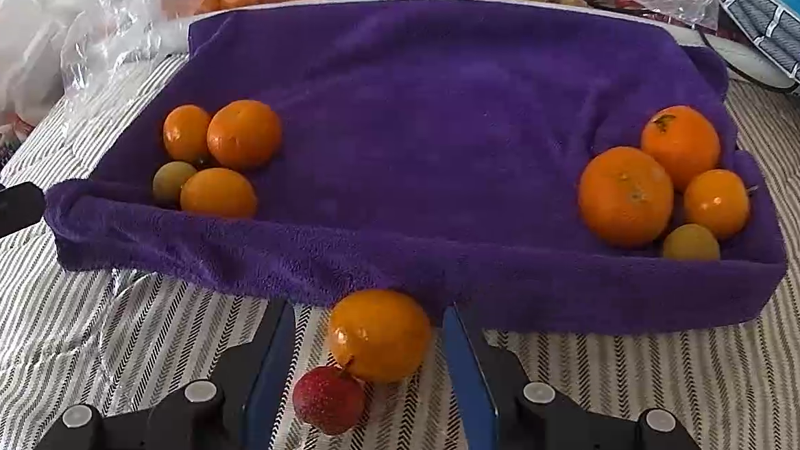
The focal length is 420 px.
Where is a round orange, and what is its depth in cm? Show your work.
Pixel: (246, 129)
Edge pixels: (206, 134), (282, 134)
Apparent span = 282 - 206 = 76 px
True span ~ 4.0 cm
Depth = focal length * true span / apparent span = 420 * 4.0 / 76 = 22.1 cm
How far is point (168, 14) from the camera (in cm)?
32.5
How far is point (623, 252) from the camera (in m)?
0.15
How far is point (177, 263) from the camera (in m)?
0.18
